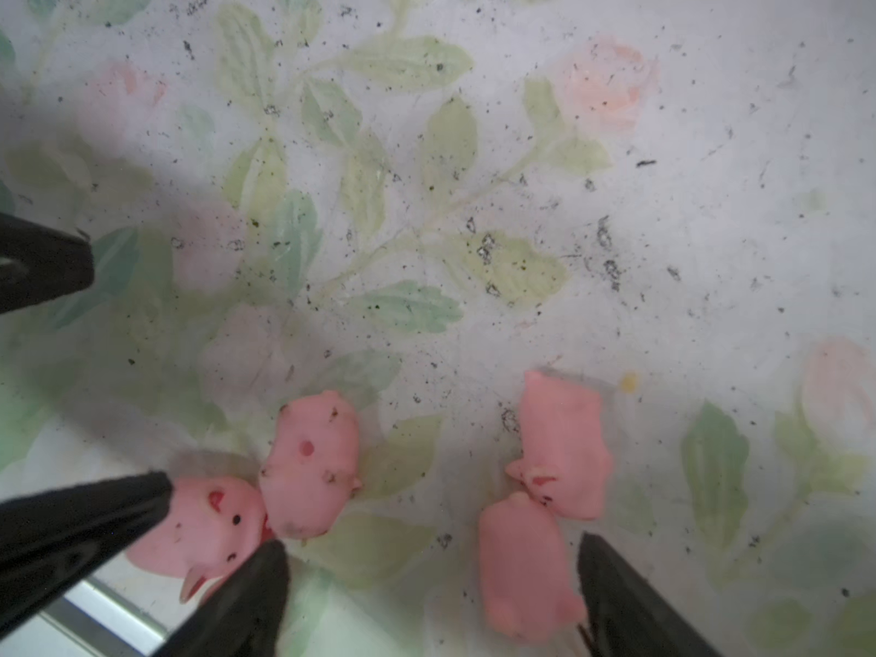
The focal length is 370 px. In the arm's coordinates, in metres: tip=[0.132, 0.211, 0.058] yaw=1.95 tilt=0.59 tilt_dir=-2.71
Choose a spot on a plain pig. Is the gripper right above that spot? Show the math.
Plain pig: at (525, 568)
Going straight down, the gripper lands at: (431, 499)
Gap right in the image ≈ 0.032 m
Gap up in the image ≈ -0.015 m
Image right, in the arm's axes = (cos(yaw), sin(yaw)) = (cos(1.95), sin(1.95)) = (-0.370, 0.929)
Image up, in the arm's axes = (-sin(yaw), cos(yaw)) = (-0.929, -0.370)
Move = gap right * image right + gap up * image up = 0.032 * (-0.370, 0.929) + (-0.015) * (-0.929, -0.370) = (0.002, 0.035) m
Target = tip + move = (0.132, 0.211) + (0.002, 0.035) = (0.134, 0.246) m
Distance to move = sqrt(0.002^2 + 0.035^2) = 0.035 m
Lined up (within 0.02 m)? 0.035 >= 0.02, so no
